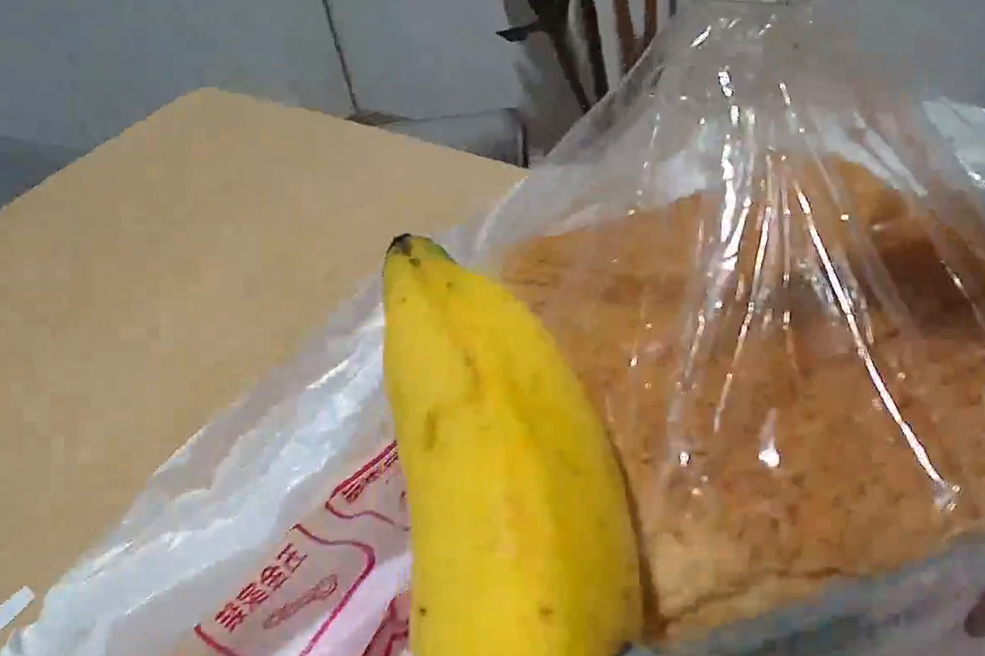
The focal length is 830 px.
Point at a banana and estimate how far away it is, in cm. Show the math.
Pixel: (525, 573)
Edge pixels: (410, 645), (642, 623)
Size in pixels = √((642 − 410)² + (645 − 623)²) = 233 px
True size ≈ 3.3 cm
Distance = focal length × true size ÷ size in pixels = 830 × 3.3 ÷ 233 = 11.8 cm
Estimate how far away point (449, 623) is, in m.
0.111
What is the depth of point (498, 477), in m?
0.114
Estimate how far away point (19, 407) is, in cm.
41.2
